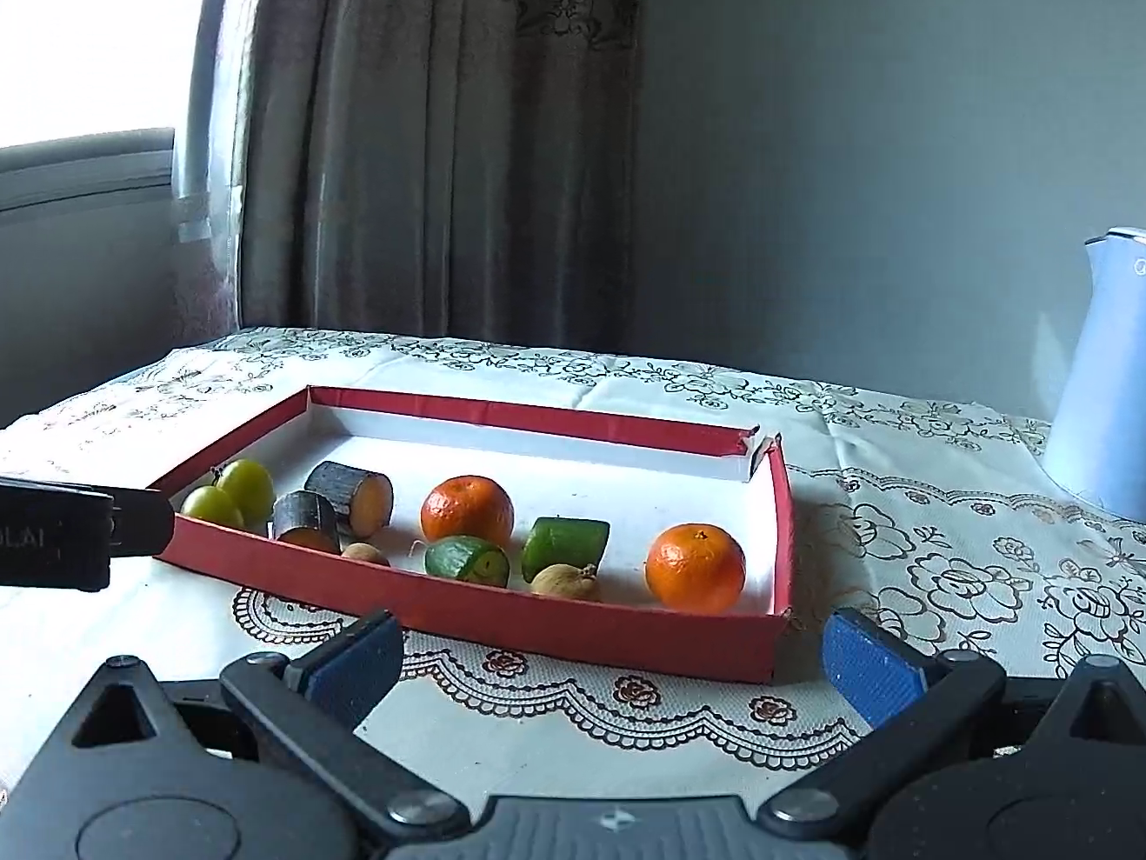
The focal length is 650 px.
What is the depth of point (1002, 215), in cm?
90.9
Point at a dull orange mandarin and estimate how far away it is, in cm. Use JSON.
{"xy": [696, 565], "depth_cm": 27.0}
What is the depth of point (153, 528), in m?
0.15
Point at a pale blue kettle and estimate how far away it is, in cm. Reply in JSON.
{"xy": [1130, 443], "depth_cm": 40.4}
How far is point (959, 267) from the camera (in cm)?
98.5
